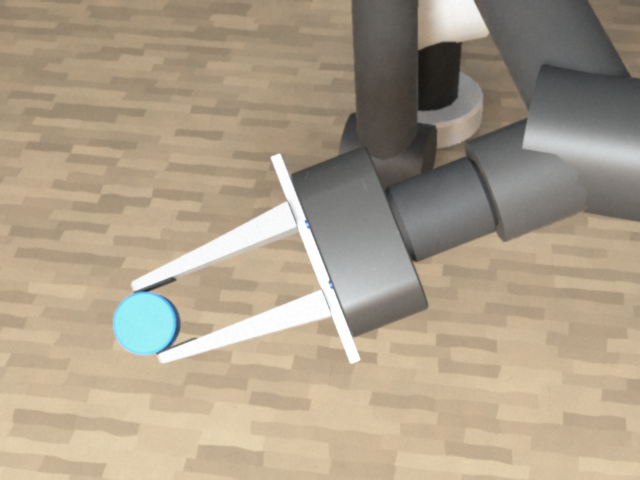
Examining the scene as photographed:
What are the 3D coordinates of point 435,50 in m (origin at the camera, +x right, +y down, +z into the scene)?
(0.124, -0.203, 1.388)

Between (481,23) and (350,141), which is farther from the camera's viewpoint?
(481,23)

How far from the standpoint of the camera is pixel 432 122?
141.7 centimetres

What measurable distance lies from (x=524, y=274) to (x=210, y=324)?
1.024 ft

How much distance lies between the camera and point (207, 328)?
1210mm

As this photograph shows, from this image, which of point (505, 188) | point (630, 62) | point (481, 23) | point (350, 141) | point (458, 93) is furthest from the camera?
point (630, 62)

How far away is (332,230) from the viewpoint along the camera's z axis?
67.3cm

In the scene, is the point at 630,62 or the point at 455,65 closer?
the point at 455,65

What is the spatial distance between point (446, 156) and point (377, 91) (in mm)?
285

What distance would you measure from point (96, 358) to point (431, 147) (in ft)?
1.231

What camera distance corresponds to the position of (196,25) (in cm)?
165.7

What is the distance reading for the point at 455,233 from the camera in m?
0.676

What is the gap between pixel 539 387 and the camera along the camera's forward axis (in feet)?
3.768

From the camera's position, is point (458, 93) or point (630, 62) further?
point (630, 62)

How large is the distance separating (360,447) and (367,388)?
7.0 cm

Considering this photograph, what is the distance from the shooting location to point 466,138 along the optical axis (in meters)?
1.446

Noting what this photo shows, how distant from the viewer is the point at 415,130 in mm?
1216

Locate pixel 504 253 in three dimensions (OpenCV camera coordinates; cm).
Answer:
(18.5, 1.4, 129.5)

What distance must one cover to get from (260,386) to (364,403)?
9.4cm

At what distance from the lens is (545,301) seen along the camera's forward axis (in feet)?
4.063

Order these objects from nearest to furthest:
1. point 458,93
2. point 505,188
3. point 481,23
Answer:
point 505,188 < point 481,23 < point 458,93

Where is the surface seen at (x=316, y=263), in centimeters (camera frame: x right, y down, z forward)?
(-0.2, 1.3, 68.8)

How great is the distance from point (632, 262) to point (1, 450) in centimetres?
62.9
